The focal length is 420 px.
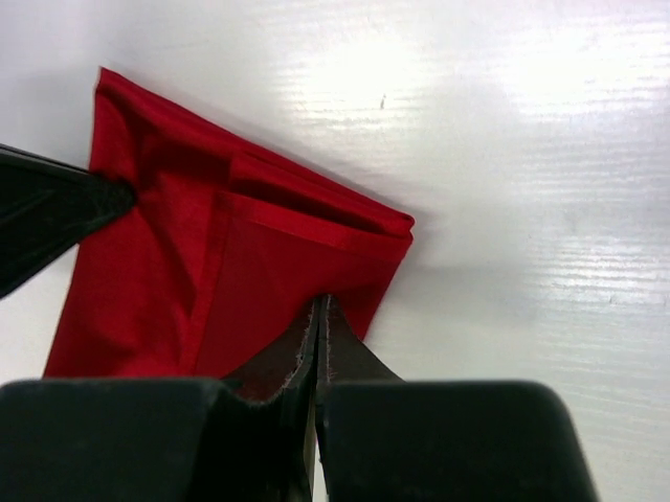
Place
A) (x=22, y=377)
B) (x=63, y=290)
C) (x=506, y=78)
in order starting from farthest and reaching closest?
(x=22, y=377), (x=63, y=290), (x=506, y=78)

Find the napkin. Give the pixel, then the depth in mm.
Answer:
[209,261], 194 mm

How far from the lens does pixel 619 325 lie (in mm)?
155

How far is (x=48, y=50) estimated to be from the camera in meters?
0.192

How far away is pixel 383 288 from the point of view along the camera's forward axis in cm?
17.5

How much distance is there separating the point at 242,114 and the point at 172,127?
3.2cm

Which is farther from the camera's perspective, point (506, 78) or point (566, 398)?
point (566, 398)

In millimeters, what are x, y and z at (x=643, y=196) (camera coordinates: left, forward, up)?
(-105, 140, 20)

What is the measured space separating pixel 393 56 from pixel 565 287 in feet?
0.354

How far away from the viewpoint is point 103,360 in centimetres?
23.8

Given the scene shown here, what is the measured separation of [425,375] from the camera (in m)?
0.185

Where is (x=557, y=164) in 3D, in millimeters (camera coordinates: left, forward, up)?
(-78, 145, 32)

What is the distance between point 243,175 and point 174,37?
66 millimetres

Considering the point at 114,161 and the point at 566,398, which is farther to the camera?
the point at 114,161

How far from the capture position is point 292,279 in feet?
0.587

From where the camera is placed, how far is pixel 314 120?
6.53 inches

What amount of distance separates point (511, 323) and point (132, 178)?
181 mm

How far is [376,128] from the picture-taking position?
0.524 feet
